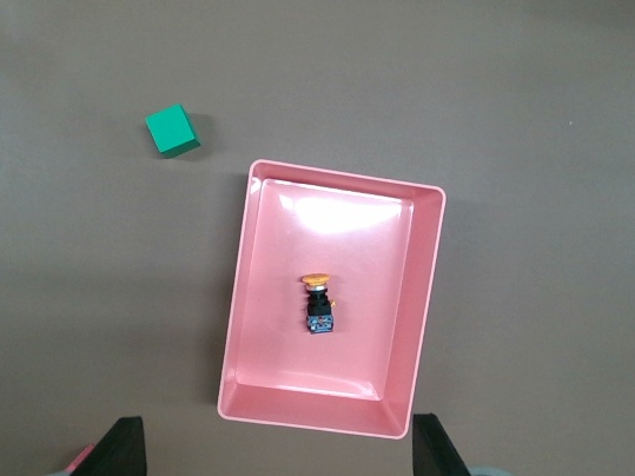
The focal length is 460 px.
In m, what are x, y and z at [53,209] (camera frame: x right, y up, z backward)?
(-0.366, 0.040, -0.623)

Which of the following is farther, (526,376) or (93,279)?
(526,376)

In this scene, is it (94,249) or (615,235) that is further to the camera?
(615,235)

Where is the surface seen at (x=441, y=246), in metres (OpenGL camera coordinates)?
(0.178, -0.013, -0.660)

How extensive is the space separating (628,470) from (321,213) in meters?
0.618

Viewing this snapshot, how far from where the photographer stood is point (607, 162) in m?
0.672

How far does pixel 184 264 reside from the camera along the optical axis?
0.638 meters

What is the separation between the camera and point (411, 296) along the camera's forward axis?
62.4 cm

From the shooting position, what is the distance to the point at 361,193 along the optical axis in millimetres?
651

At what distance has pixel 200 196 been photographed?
636 mm

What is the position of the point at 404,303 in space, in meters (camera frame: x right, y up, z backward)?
(0.123, -0.092, -0.642)

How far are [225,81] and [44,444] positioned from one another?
0.579 m

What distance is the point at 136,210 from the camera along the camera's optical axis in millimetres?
631

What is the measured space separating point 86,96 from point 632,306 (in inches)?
33.21

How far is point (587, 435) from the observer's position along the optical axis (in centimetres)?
68.5

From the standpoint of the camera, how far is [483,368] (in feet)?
2.202

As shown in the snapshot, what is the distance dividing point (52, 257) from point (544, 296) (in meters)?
0.710

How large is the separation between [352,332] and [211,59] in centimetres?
43.1

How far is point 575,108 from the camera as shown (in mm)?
666

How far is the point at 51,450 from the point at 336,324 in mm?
451
